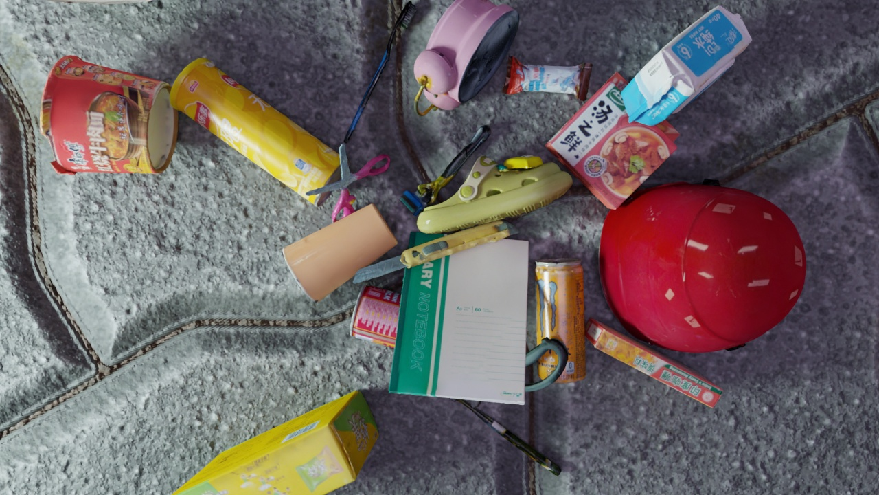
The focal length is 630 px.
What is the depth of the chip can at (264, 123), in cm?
75.8
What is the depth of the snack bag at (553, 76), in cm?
76.1
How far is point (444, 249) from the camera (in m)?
0.75
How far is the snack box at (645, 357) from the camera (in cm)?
75.7
